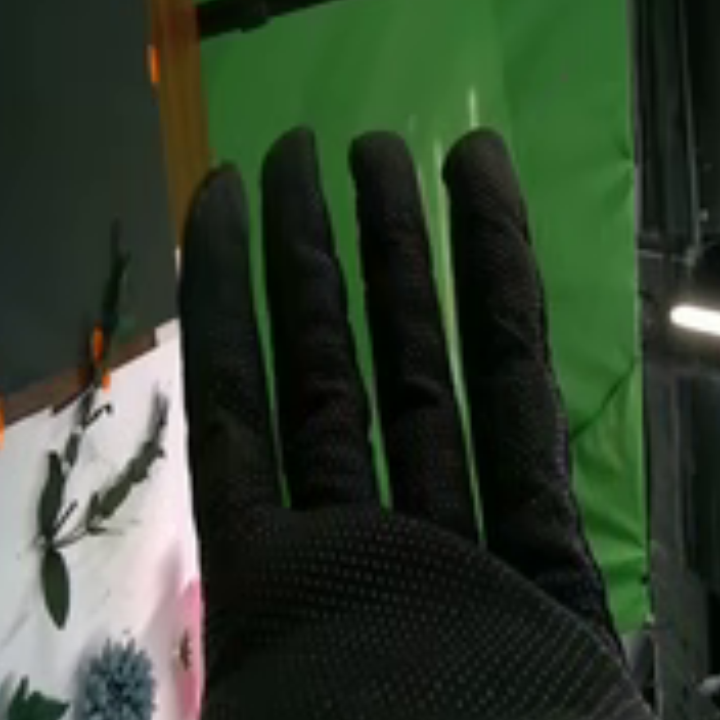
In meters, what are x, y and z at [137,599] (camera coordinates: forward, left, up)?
(0.290, 0.137, -0.083)

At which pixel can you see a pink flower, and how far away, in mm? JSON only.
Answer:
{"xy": [186, 648], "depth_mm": 346}

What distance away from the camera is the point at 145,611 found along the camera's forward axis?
29.8cm

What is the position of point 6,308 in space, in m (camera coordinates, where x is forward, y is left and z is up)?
(0.213, 0.160, 0.013)

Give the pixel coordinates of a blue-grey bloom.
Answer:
(116,709)

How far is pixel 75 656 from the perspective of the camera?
0.233 m

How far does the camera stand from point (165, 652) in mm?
316

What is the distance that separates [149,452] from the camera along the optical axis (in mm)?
326

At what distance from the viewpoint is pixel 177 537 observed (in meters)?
0.352

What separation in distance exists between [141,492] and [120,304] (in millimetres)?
72

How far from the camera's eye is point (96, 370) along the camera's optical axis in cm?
27.5

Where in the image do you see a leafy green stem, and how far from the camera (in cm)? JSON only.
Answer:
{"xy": [55, 582], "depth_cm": 22.5}

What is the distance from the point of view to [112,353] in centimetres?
29.4

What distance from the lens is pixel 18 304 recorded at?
220 mm
